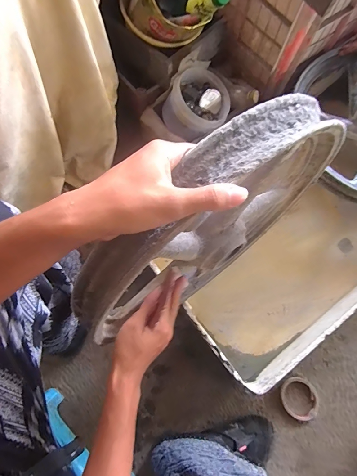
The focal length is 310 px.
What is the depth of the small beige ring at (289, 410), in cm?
72.2
